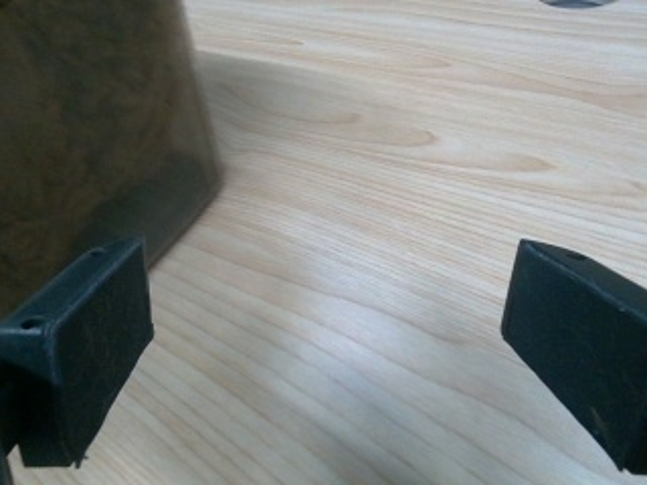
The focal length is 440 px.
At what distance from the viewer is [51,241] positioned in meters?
0.14

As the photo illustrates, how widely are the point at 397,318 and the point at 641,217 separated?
102mm

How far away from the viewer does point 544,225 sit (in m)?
0.18

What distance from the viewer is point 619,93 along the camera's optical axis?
222mm

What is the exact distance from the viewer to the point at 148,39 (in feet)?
0.49

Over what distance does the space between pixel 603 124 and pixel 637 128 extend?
0.042 ft

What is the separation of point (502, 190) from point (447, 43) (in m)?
0.12

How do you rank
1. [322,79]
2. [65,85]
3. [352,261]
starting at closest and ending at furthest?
[65,85]
[352,261]
[322,79]

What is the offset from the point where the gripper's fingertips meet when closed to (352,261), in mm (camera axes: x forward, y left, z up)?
(64, -13, -1)

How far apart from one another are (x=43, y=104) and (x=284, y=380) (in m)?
0.12

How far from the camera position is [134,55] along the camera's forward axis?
147 millimetres

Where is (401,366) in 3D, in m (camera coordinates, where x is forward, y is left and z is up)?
(0.148, -0.025, -0.041)

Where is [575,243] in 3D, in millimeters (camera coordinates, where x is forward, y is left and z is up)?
(171, -93, 0)

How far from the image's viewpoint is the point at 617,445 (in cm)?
7.3

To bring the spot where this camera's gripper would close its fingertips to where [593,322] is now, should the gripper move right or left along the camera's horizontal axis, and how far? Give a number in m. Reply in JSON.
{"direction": "right", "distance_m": 0.047}

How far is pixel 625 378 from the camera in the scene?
72 millimetres

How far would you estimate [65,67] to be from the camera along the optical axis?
128 mm

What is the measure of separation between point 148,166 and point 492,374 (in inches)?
5.67

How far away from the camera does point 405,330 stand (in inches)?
6.15

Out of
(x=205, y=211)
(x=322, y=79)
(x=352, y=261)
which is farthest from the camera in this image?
(x=322, y=79)

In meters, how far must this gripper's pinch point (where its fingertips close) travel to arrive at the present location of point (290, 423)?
0.06

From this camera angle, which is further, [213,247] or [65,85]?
[213,247]

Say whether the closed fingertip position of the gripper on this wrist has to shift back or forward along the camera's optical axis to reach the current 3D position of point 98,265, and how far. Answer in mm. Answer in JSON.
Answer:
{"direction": "back", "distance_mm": 35}

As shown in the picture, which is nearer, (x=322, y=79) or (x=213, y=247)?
(x=213, y=247)

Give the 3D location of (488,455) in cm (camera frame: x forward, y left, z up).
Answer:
(13.0, -4.7, -6.1)

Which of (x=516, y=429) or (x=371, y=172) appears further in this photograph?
(x=371, y=172)

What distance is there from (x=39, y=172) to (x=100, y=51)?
44mm
